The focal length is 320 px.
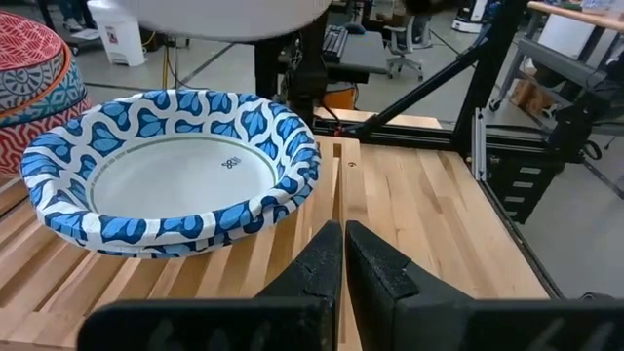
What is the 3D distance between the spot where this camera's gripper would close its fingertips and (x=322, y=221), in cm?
14.2

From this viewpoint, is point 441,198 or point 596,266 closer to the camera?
point 441,198

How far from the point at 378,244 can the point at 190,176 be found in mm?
207

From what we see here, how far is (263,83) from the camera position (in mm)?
1071

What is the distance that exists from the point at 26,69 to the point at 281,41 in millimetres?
878

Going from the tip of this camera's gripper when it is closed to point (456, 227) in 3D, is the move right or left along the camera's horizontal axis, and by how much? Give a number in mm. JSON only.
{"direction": "right", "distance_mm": 222}

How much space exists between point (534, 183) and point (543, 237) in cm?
152.5

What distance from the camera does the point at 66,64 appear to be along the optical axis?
0.24 metres

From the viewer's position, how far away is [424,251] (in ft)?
1.53

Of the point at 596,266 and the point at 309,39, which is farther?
the point at 596,266

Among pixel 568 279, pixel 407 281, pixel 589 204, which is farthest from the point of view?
pixel 589 204

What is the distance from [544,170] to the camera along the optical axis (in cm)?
74.1

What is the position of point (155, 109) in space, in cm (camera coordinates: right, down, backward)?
(-13.7, -5.9, -26.9)

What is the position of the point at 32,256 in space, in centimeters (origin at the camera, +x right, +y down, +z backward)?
(-18.0, 5.0, -20.0)

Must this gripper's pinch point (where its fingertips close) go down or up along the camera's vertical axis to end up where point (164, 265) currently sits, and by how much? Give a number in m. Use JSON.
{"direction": "down", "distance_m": 0.037}

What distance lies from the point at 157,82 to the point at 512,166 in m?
3.34

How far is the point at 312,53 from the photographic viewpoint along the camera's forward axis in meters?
0.59

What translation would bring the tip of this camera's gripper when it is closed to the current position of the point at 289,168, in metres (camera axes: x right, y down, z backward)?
(-0.028, -0.027, -0.115)

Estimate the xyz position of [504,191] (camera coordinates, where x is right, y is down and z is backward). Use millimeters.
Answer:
(468, 32, -773)

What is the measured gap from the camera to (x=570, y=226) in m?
2.06

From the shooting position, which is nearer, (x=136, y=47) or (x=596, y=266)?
(x=596, y=266)

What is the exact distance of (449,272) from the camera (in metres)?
0.43

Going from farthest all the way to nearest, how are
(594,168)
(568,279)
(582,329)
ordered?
(594,168), (568,279), (582,329)

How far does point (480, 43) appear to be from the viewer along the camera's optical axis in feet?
1.97

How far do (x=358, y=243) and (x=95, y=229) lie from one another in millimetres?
131

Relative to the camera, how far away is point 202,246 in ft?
0.52

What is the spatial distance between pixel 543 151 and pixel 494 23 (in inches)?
13.30
